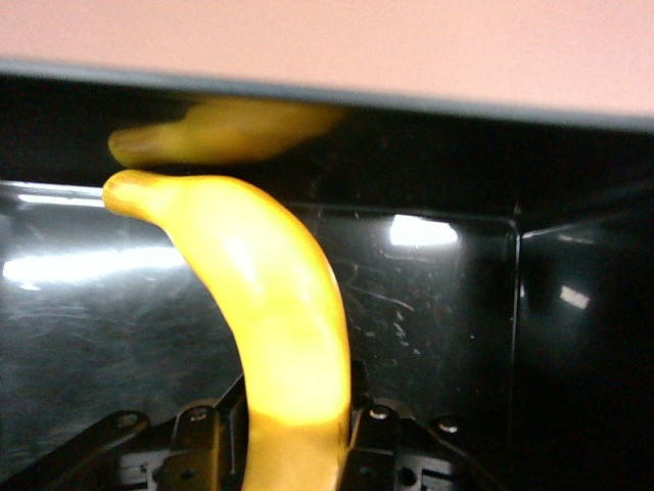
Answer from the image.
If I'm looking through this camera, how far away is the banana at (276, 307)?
The depth is 115 mm.
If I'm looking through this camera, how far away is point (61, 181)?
The depth is 164 mm.
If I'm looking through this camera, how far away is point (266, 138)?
The depth is 101 mm.
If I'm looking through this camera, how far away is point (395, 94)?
The depth is 78 mm.
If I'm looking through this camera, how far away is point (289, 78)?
The depth is 177 mm.
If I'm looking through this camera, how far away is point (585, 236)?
The depth is 146 mm.
